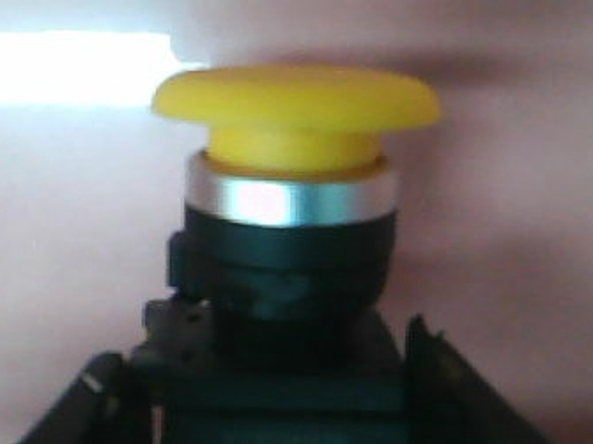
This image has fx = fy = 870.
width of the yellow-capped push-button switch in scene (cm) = 1.4
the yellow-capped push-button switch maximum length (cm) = 3.0
